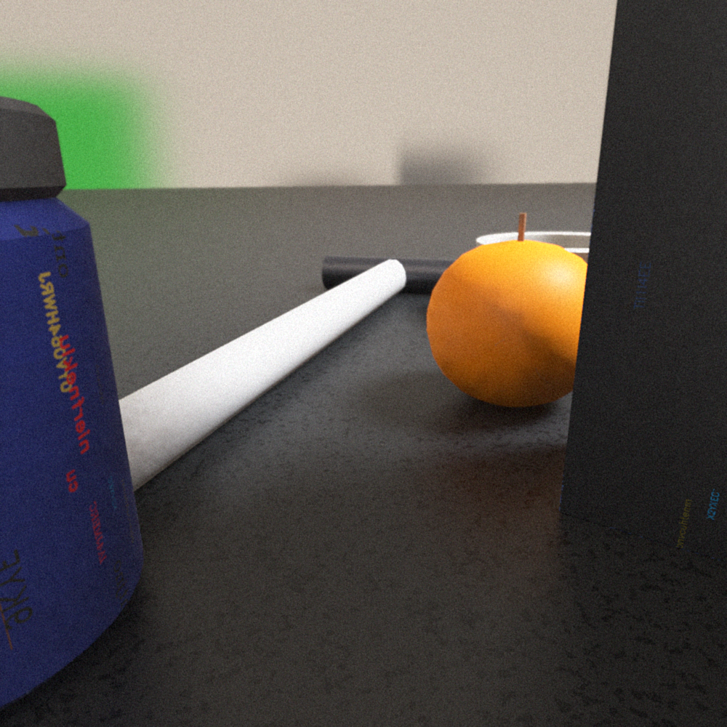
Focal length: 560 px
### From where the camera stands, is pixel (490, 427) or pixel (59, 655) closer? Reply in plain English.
Going with pixel (59, 655).

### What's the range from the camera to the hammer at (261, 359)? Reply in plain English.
Roughly 21.9cm.

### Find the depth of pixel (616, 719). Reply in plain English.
It's roughly 9.5cm from the lens.

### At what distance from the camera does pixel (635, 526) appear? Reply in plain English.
That's 14.2cm.

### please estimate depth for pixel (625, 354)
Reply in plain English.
13.1cm.

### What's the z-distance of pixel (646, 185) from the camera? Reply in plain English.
Maybe 12.0cm.

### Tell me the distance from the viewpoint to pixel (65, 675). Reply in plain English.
Somewhere near 10.5cm.

